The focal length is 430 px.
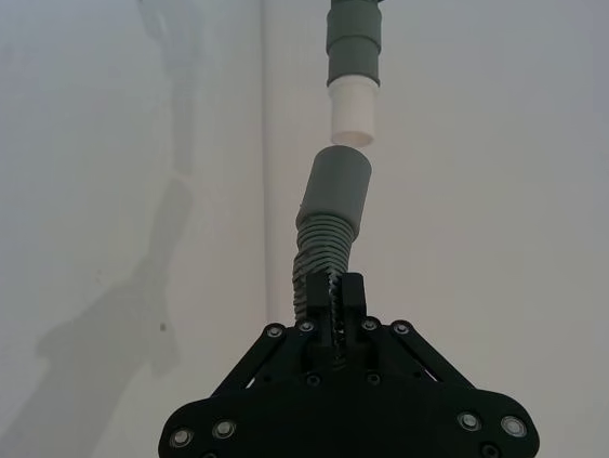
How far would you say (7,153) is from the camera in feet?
0.619

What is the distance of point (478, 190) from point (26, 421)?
0.411 meters

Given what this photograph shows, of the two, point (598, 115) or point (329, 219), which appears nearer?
point (329, 219)

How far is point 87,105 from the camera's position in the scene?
23.1 centimetres

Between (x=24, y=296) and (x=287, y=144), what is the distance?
1.000ft

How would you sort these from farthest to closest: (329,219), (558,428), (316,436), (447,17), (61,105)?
(447,17)
(558,428)
(61,105)
(329,219)
(316,436)

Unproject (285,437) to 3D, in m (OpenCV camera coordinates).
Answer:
(-0.005, 0.050, 0.102)

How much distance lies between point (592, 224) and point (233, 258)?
333mm

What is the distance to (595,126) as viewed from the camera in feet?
1.306

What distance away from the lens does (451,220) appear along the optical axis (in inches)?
17.40

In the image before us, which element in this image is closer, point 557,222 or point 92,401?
point 92,401

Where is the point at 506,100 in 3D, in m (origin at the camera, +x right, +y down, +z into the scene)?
(0.208, -0.133, 0.429)

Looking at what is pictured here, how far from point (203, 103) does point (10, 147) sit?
0.161 meters

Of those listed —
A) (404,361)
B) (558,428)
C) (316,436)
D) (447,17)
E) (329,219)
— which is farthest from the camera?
(447,17)

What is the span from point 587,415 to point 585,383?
1.06 inches

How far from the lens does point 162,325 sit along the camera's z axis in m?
0.249

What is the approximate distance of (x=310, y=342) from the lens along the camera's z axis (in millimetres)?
144

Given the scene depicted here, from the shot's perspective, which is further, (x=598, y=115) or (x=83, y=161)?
(x=598, y=115)

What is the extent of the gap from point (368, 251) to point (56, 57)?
33.6 centimetres

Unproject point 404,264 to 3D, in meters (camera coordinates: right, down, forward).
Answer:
(0.107, 0.038, 0.452)

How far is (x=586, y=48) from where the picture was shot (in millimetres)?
408

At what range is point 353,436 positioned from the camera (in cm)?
10.0

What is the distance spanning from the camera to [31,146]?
19.9 centimetres
